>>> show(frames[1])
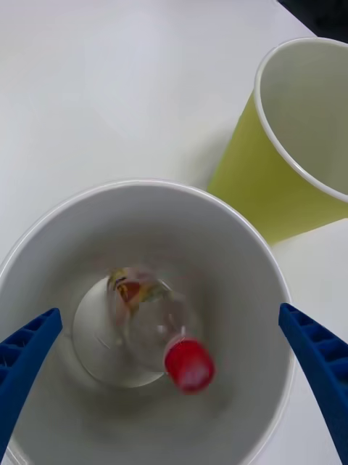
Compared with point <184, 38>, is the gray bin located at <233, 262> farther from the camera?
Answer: No
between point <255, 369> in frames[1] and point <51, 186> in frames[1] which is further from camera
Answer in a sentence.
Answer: Comparing point <51, 186> in frames[1] and point <255, 369> in frames[1], the more distant object is point <51, 186> in frames[1].
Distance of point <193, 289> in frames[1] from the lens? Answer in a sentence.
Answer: The camera's distance to point <193, 289> in frames[1] comes out to 0.337 m.
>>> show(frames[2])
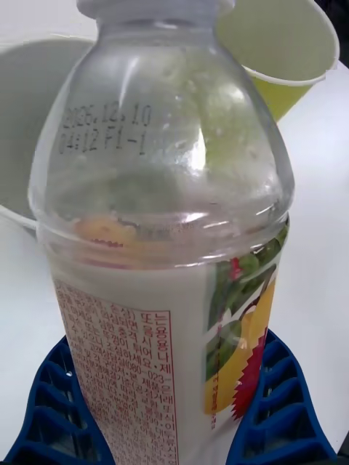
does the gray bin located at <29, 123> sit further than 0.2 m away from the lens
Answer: Yes
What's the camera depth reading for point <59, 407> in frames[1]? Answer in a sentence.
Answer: Looking through the camera, point <59, 407> in frames[1] is about 0.226 m away.
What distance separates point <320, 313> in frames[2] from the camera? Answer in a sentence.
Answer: The range from the camera to point <320, 313> in frames[2] is 0.485 m.
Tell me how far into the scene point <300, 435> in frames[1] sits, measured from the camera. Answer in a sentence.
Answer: Point <300, 435> in frames[1] appears at a camera distance of 0.393 m.
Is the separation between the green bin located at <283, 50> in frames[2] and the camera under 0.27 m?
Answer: No
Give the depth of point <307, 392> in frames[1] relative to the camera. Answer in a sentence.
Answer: The camera's distance to point <307, 392> in frames[1] comes out to 0.412 m.
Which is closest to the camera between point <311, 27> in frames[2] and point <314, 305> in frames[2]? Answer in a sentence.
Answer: Of point <311, 27> in frames[2] and point <314, 305> in frames[2], the camera is closer to point <311, 27> in frames[2].
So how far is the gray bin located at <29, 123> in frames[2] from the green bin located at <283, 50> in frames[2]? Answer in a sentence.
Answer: Going straight from the gray bin located at <29, 123> in frames[2] to the green bin located at <283, 50> in frames[2] covers 0.399 m.
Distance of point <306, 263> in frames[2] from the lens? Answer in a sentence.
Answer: From the lens, point <306, 263> in frames[2] is about 0.511 m away.
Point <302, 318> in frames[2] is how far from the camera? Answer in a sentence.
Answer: From the lens, point <302, 318> in frames[2] is about 0.474 m away.
